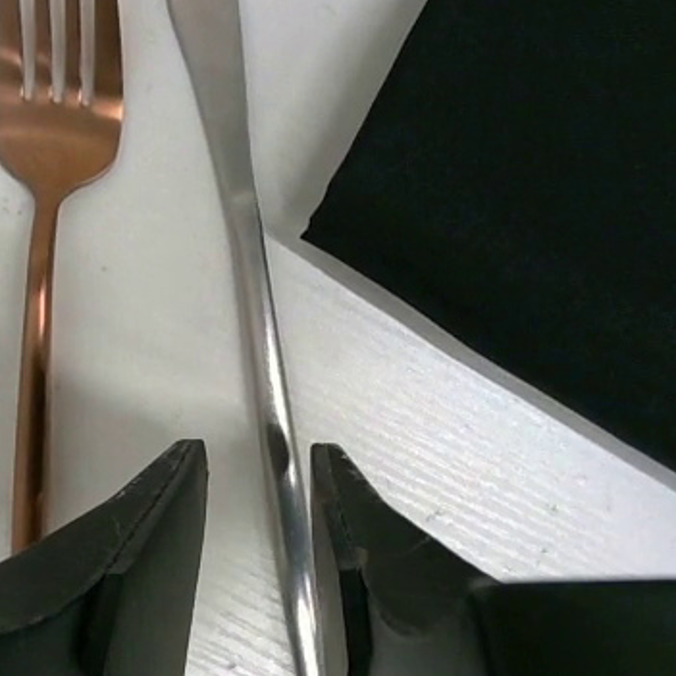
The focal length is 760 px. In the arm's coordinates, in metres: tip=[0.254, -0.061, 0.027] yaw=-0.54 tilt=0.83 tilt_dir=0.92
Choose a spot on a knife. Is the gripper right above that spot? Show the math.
Knife: at (235, 191)
Where the gripper would land: (261, 440)
Offset right in the image ≈ -0.005 m
Offset up in the image ≈ 0.054 m
Image right, in the arm's axes = (cos(yaw), sin(yaw)) = (cos(-0.54), sin(-0.54)) = (0.858, -0.514)
Image up, in the arm's axes = (-sin(yaw), cos(yaw)) = (0.514, 0.858)
Move = offset right × image right + offset up × image up = -0.005 × (0.858, -0.514) + 0.054 × (0.514, 0.858) = (0.023, 0.049) m
Goal = tip + move = (0.254, -0.061) + (0.023, 0.049) = (0.277, -0.012) m
Length of the move = √(0.023² + 0.049²) = 0.054 m
Lined up (within 0.02 m)? 0.054 ≥ 0.02, so no
